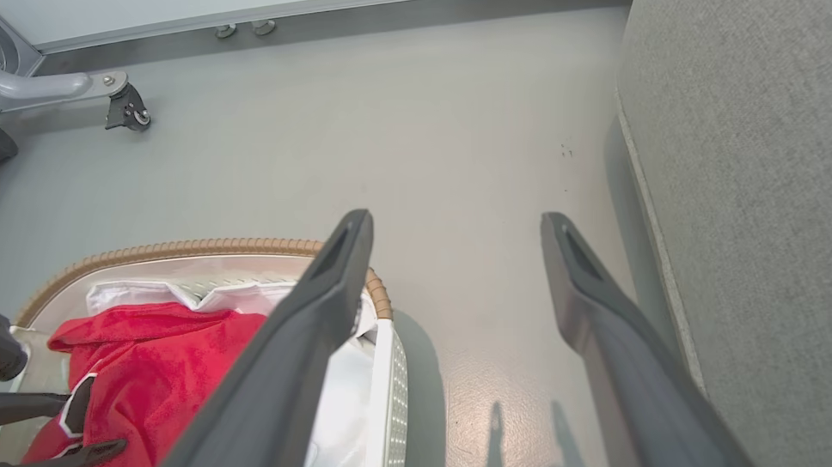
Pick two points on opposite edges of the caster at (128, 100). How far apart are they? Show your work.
Physical size ≈ 6.4 cm
Endpoints: (127, 128), (130, 84)
Size in pixels = √((130 - 127)² + (128 - 84)²) = 44 px
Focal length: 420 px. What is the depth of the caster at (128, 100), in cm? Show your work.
Depth = focal length × physical size / size in pixels = 420 × 6.4 / 44 = 61.1 cm
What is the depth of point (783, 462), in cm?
17.1
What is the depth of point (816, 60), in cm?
15.7
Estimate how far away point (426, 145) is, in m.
0.523
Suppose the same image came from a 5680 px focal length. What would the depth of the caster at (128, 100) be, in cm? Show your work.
Depth = focal length × physical size / size in pixels = 5680 × 6.4 / 44 = 826.2 cm
